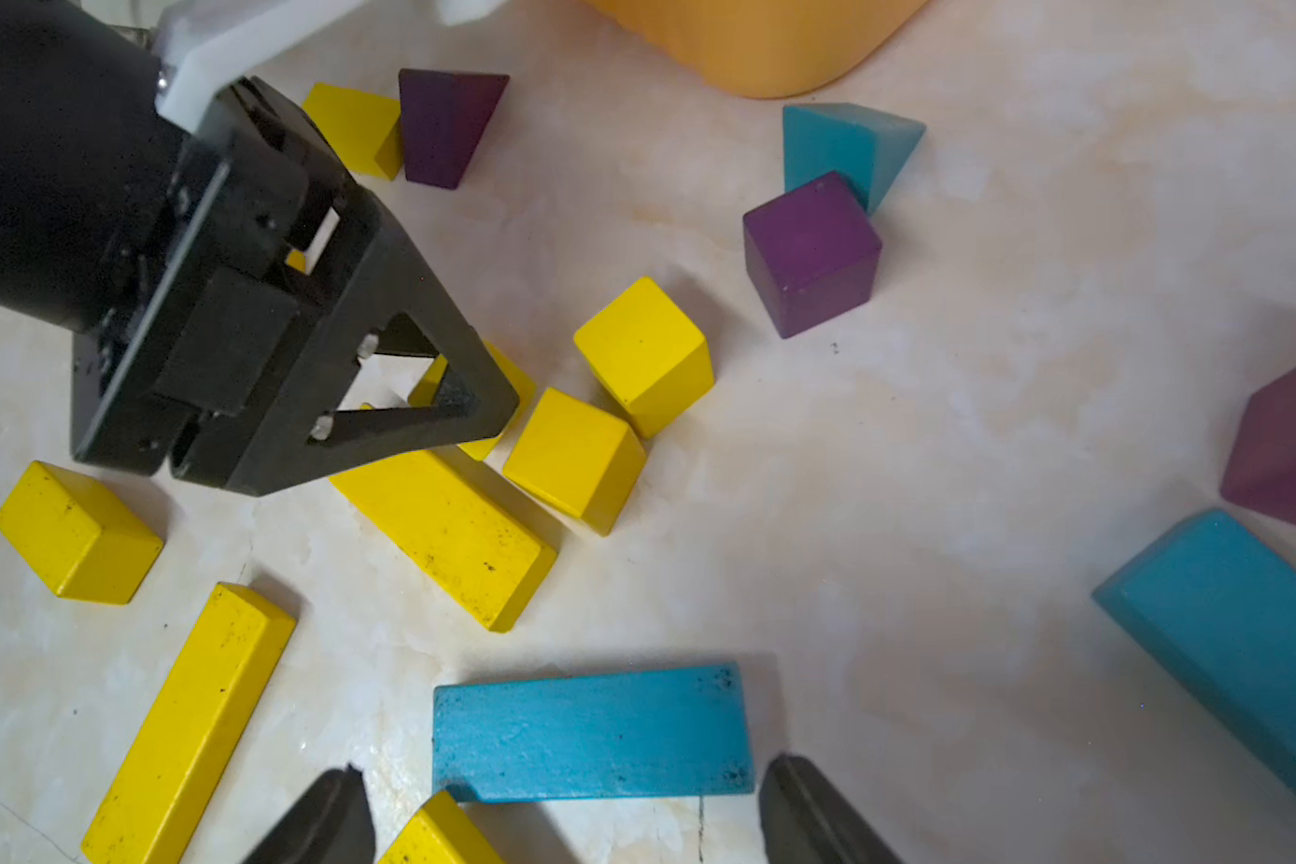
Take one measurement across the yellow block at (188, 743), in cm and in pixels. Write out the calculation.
True size ~ 3.2 cm
Endpoints: (144, 721), (226, 763)
Size in the image = sqrt((226 - 144)**2 + (763 - 721)**2) = 92 px
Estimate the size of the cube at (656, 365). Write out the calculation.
True size ~ 3.9 cm
Endpoints: (608, 306), (689, 406)
Size in the image = sqrt((689 - 608)**2 + (406 - 306)**2) = 129 px
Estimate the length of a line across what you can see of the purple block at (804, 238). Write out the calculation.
True size ~ 3.8 cm
Endpoints: (783, 195), (841, 312)
Size in the image = sqrt((841 - 783)**2 + (312 - 195)**2) = 131 px
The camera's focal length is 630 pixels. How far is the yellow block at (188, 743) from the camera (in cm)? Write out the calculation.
Distance from the camera = focal length * true size / size in the image = 630 * 3.2 / 92 = 21.9 cm
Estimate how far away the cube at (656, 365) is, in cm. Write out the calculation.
Distance from the camera = focal length * true size / size in the image = 630 * 3.9 / 129 = 19.0 cm
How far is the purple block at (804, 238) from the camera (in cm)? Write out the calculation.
Distance from the camera = focal length * true size / size in the image = 630 * 3.8 / 131 = 18.3 cm
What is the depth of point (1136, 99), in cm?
19.5
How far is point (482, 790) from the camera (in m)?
0.177
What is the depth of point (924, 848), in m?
0.155
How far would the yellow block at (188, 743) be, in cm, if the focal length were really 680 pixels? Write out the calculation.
Distance from the camera = focal length * true size / size in the image = 680 * 3.2 / 92 = 23.7 cm
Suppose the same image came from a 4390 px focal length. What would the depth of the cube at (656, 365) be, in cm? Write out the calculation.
Distance from the camera = focal length * true size / size in the image = 4390 * 3.9 / 129 = 132.7 cm
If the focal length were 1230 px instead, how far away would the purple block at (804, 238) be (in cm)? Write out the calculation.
Distance from the camera = focal length * true size / size in the image = 1230 * 3.8 / 131 = 35.7 cm
